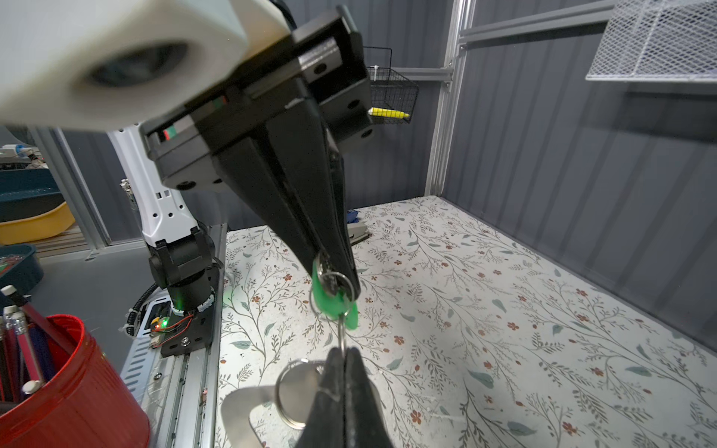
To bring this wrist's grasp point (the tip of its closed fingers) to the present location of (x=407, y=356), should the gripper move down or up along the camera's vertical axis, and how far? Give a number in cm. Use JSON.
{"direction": "down", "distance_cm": 14.7}

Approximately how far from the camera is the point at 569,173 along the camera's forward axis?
1.837 ft

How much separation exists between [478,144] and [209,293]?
2.649 ft

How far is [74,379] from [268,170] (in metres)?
0.269

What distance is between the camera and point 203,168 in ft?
0.353

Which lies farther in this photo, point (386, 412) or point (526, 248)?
point (526, 248)

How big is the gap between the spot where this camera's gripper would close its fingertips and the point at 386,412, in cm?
29.3

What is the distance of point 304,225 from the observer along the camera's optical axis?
0.358 ft

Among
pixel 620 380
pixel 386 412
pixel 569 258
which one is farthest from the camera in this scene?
pixel 569 258

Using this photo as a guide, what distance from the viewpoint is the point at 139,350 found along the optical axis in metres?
0.393

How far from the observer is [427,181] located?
0.961m

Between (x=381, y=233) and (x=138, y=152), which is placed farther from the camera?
(x=381, y=233)

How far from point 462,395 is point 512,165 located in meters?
0.578

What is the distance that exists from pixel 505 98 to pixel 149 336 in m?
0.924

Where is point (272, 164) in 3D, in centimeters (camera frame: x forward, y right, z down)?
(10.3, -3.0, -2.1)

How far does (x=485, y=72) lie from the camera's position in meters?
0.714

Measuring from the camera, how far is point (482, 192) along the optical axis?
2.582ft

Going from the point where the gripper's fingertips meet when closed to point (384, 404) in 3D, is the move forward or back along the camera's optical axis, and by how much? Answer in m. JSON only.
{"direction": "forward", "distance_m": 0.232}

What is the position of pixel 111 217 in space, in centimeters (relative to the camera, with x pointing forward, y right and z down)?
(63.2, -58.8, -0.1)

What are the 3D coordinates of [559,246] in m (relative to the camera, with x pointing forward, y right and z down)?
(0.601, 0.515, 0.065)

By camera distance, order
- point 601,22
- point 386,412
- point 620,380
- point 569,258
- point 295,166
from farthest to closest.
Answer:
point 569,258 > point 601,22 > point 620,380 > point 386,412 > point 295,166

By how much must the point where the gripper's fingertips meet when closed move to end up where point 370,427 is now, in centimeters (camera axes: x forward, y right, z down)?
(-3.5, 0.7, -0.4)

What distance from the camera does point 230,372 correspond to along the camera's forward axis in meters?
0.363

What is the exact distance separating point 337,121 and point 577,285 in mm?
635

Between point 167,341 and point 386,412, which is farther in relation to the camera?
point 167,341

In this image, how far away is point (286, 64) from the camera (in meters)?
0.102

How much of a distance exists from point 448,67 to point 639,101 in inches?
18.28
